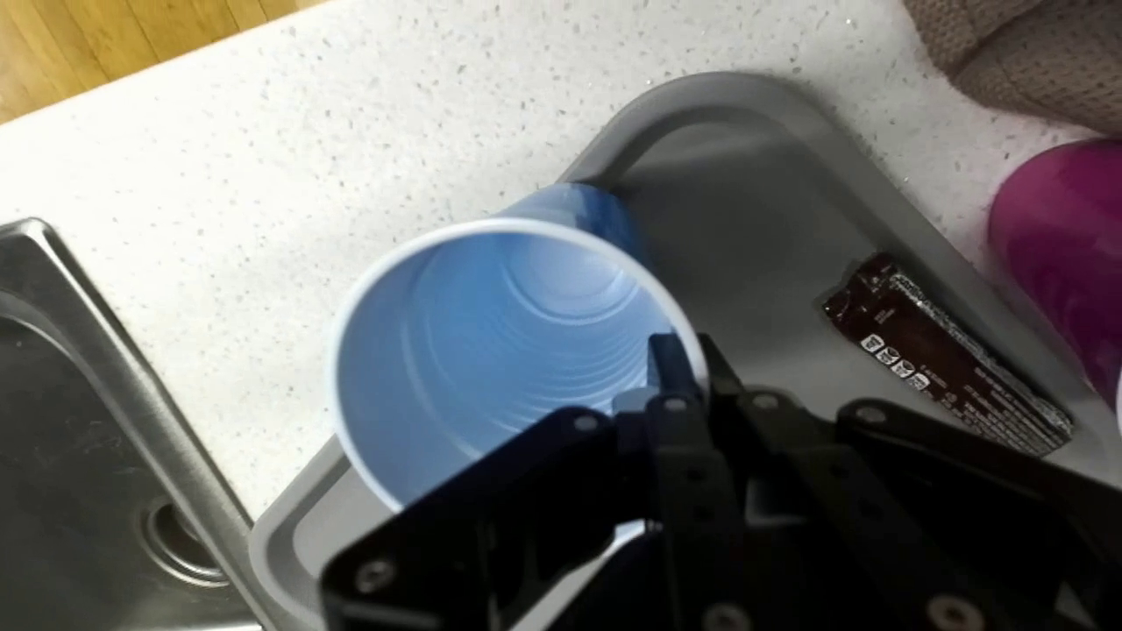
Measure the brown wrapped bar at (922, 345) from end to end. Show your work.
Real size ≈ 11.8 cm
Edges: (846, 276), (1044, 454)
Apparent size = √((1044 − 846)² + (454 − 276)²) = 266 px
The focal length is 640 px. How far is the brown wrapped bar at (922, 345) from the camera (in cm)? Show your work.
Depth = focal length × real size ÷ apparent size = 640 × 11.8 ÷ 266 = 28.4 cm
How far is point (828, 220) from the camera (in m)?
0.269
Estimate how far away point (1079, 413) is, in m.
0.279
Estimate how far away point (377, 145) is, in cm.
28.3
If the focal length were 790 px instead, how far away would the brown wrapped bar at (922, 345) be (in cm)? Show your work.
Depth = focal length × real size ÷ apparent size = 790 × 11.8 ÷ 266 = 35.0 cm
